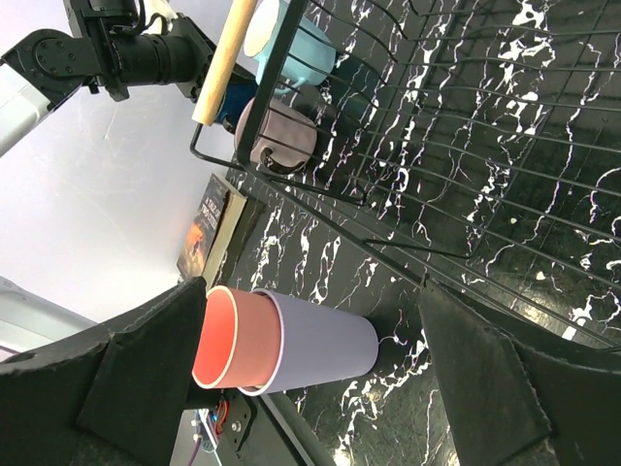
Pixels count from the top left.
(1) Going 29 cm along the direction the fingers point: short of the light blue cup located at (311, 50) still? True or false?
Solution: true
